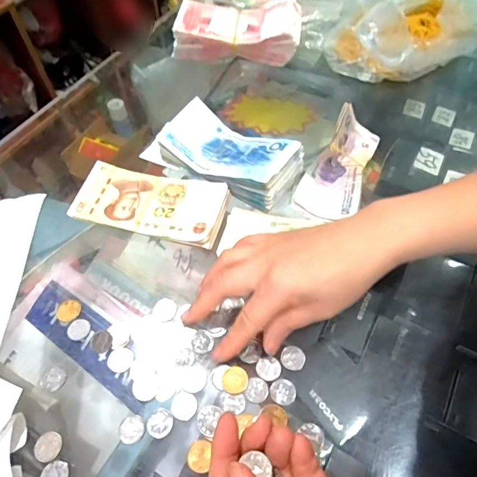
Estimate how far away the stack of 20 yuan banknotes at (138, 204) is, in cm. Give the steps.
Edges: (79, 189), (222, 219)
Real span ~ 14.5 cm
Span in pixels = sqrt((222 - 79)**2 + (219 - 189)**2) = 146 px
Focal length ~ 390 px
Depth = focal length * real span / span in pixels = 390 * 14.5 / 146 = 38.7 cm
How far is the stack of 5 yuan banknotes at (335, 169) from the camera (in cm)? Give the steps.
Edges: (350, 102), (292, 204)
Real span ~ 11.9 cm
Span in pixels = sqrt((350 - 292)**2 + (204 - 102)**2) = 117 px
Depth = focal length * real span / span in pixels = 390 * 11.9 / 117 = 39.7 cm
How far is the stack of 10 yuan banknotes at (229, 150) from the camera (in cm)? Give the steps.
Edges: (164, 124), (295, 181)
Real span ~ 14.9 cm
Span in pixels = sqrt((295 - 164)**2 + (181 - 124)**2) = 143 px
Depth = focal length * real span / span in pixels = 390 * 14.9 / 143 = 40.6 cm
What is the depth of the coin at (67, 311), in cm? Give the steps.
Edges: (56, 311), (81, 311)
Real span ~ 2.1 cm
Span in pixels = 81 - 56 = 25 px
Depth = focal length * real span / span in pixels = 390 * 2.1 / 25 = 32.8 cm
